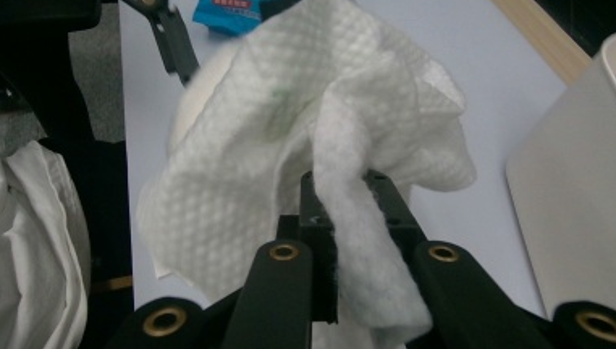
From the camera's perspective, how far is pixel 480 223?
1.064ft

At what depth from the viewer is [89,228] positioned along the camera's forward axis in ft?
1.312

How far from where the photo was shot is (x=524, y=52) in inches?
17.56

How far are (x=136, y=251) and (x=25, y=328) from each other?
0.114m

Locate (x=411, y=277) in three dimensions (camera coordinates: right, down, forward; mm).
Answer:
(20, 20, 70)

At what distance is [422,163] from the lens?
4.89 inches

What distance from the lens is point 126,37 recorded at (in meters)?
0.438

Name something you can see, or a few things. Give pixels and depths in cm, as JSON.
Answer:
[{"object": "blue pack", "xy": [240, 4], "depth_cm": 39.3}, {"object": "bin", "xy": [587, 194], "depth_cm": 23.9}, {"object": "wipe", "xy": [304, 128], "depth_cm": 10.6}]

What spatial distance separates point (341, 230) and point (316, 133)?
1.16 inches

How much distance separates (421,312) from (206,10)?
428 millimetres

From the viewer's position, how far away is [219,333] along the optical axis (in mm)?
63

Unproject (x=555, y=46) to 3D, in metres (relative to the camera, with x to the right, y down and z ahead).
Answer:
(0.346, -0.180, 0.485)

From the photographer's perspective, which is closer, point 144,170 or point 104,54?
point 144,170

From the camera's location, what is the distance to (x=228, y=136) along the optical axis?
10.2 cm

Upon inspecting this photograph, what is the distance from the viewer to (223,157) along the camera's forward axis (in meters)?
0.105

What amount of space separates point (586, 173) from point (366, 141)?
22.9 cm

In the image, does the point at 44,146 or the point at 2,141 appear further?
the point at 2,141

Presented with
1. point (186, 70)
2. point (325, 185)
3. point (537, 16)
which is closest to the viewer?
point (325, 185)
